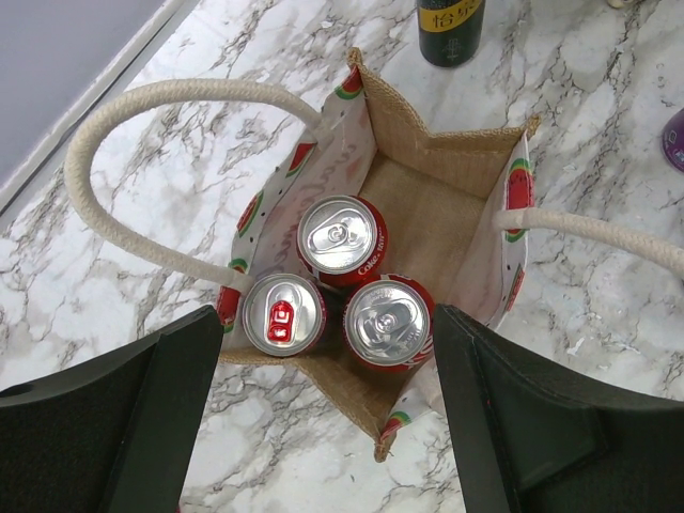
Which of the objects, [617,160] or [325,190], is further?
[617,160]

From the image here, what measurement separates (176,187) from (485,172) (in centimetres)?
31.3

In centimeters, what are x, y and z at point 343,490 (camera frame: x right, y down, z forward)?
(-0.2, 19.9, 36.4)

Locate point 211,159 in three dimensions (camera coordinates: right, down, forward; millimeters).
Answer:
(-141, -107, 437)

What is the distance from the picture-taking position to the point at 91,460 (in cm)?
7.3

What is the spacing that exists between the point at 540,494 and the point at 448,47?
1.243 feet

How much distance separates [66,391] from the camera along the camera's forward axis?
7.3 centimetres

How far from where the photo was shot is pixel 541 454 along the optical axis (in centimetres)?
7.0

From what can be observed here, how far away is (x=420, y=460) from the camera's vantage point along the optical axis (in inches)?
14.04

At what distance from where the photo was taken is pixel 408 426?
0.362 m

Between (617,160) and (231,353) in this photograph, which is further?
(617,160)

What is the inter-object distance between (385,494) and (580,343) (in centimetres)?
20.9

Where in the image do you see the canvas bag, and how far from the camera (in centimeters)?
(428, 204), 38.5 centimeters

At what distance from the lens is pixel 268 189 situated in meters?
0.264

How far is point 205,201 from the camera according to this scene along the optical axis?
431mm

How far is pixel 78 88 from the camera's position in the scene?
47.8cm

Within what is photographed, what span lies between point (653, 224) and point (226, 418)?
0.416 m

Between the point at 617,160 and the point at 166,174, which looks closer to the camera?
the point at 617,160
